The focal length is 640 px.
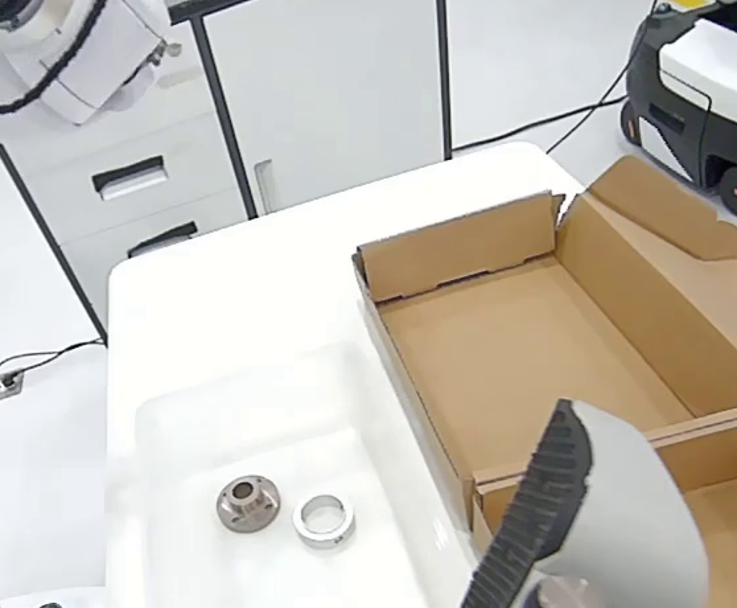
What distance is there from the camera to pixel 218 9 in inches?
38.27

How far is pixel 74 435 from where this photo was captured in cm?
153.9

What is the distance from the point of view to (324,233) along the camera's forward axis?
0.837m

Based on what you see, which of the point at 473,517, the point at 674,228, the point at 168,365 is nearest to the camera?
the point at 473,517

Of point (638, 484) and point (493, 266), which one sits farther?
point (493, 266)

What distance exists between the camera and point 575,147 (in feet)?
7.337

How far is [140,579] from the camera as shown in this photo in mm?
470

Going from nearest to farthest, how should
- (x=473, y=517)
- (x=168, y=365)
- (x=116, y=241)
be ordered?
(x=473, y=517)
(x=168, y=365)
(x=116, y=241)

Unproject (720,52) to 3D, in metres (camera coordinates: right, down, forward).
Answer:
(0.885, -0.633, 1.887)

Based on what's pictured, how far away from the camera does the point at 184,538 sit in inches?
19.90

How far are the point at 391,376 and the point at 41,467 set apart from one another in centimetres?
125.2

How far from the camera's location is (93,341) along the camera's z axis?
71.26 inches

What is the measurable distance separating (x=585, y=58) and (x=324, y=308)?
2.376 metres

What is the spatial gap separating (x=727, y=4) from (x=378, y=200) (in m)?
1.607

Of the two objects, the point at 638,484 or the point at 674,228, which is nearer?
the point at 638,484

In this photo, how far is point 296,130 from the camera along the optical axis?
112.0cm

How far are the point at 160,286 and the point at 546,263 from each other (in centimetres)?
46.6

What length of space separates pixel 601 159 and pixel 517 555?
2.199m

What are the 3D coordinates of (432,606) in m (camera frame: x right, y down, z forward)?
(0.046, 0.214, 0.439)

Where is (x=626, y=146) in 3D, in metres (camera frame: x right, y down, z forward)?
(0.758, -0.465, 2.170)

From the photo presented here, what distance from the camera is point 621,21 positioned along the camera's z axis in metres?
2.940

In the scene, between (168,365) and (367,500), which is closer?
(367,500)

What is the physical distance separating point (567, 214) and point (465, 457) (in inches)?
12.14
